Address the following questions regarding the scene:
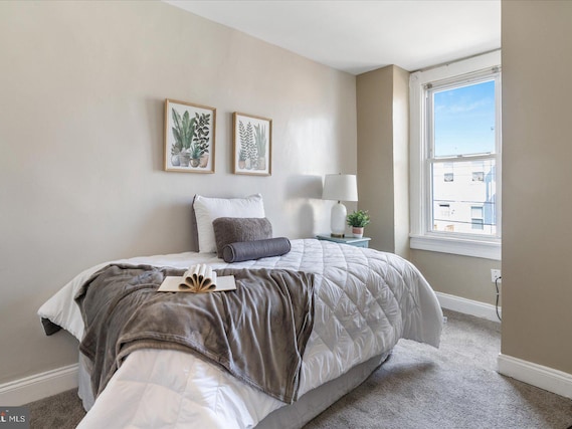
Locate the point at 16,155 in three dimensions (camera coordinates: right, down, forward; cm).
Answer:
(-147, -32, 184)

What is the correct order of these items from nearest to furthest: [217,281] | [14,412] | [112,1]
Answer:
[217,281]
[14,412]
[112,1]

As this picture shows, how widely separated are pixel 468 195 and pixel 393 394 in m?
2.26

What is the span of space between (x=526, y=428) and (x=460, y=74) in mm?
3016

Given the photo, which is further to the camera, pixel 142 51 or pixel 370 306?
pixel 142 51

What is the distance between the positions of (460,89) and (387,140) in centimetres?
85

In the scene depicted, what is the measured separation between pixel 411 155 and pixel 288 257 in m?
2.25

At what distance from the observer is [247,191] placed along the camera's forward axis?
9.59 feet

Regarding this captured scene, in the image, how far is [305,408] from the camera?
165cm

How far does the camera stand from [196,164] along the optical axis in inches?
101

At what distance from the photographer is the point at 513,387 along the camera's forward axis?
2020mm

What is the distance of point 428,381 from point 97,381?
180cm

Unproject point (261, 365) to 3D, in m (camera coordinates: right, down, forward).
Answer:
(-0.09, 0.57, 1.29)

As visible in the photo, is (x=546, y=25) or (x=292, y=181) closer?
(x=546, y=25)

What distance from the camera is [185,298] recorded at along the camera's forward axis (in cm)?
125

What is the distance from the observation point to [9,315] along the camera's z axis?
1.85 meters

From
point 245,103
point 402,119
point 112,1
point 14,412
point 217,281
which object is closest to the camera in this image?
point 217,281

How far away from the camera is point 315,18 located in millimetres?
2658

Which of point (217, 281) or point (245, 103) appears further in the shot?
point (245, 103)

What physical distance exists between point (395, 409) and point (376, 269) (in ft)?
2.40

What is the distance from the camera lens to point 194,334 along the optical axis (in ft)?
3.72

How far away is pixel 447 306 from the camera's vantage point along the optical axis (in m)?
3.48

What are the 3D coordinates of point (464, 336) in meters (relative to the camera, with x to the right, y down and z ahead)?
(1.45, 0.99, 2.79)
